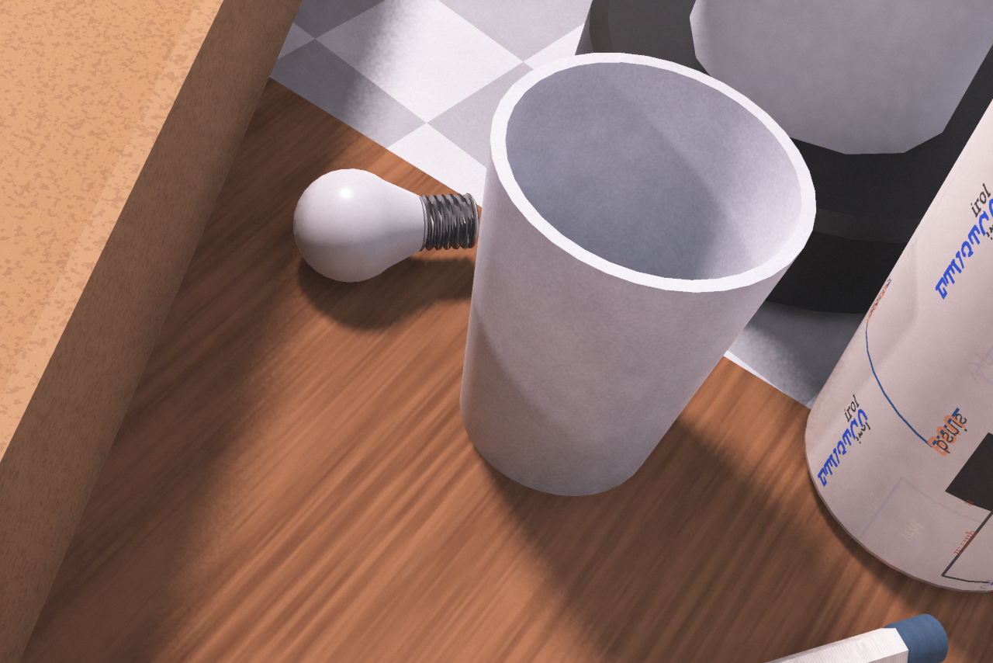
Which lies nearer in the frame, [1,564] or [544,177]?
[1,564]

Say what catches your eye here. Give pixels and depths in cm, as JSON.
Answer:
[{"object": "cup", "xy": [638, 203], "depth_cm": 36.0}]

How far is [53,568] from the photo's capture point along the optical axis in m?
0.32

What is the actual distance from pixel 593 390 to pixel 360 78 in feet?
0.50

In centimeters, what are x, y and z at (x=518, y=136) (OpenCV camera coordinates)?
(0.5, -4.0, 33.1)

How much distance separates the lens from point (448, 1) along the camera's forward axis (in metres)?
0.47

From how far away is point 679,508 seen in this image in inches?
14.48

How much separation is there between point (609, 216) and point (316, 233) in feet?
0.22

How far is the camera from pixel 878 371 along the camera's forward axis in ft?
1.14

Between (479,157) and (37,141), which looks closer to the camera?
(37,141)

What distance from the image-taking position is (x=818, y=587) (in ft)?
1.19

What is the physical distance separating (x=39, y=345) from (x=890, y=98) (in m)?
0.22

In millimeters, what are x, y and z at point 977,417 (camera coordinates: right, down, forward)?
(98, 17, 326)

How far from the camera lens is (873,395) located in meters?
0.35

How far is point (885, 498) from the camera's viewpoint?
35.4 centimetres

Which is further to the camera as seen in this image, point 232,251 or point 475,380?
point 232,251

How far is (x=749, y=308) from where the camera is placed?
31.4 centimetres

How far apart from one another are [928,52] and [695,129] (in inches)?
3.04
